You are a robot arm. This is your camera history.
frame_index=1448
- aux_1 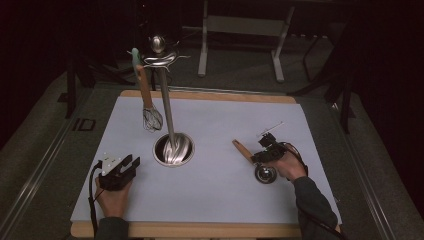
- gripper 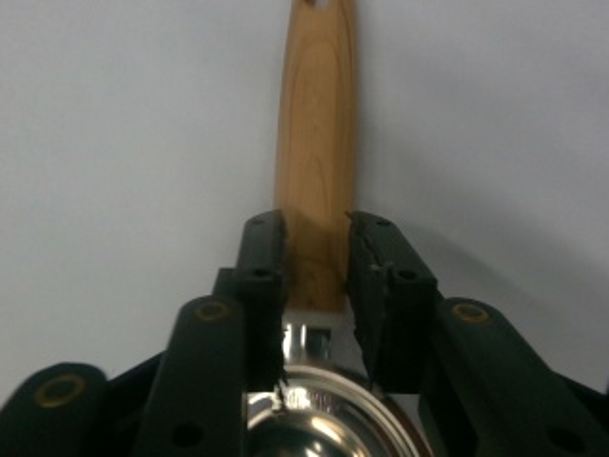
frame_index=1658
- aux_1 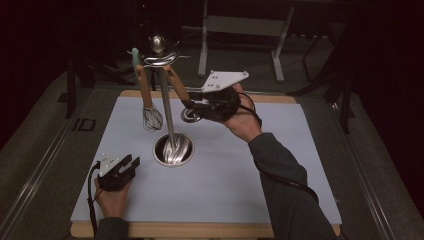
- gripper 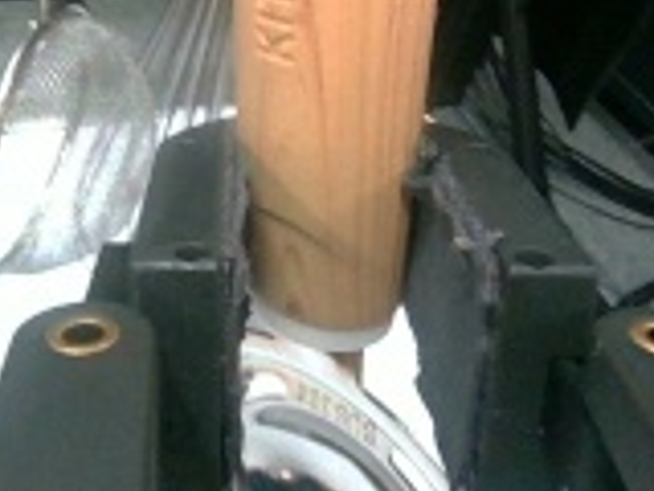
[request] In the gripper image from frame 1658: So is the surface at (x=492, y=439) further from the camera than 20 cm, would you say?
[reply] no
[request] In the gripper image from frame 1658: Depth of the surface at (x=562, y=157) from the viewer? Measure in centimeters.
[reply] roughly 162.5 cm
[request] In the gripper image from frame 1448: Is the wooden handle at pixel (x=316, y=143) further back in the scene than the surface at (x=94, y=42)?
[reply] no
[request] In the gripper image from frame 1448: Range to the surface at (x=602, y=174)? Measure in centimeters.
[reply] roughly 12.7 cm
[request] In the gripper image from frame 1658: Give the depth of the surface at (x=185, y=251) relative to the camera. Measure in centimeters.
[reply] roughly 7.8 cm
